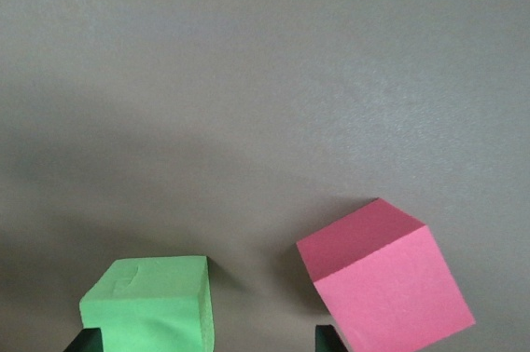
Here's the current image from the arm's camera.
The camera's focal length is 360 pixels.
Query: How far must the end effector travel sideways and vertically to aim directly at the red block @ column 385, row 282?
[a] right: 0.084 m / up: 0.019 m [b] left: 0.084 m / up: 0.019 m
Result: [a]
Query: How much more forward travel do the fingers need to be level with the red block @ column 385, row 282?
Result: 0.011 m
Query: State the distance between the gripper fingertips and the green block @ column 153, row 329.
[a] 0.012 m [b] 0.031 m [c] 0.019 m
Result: [b]
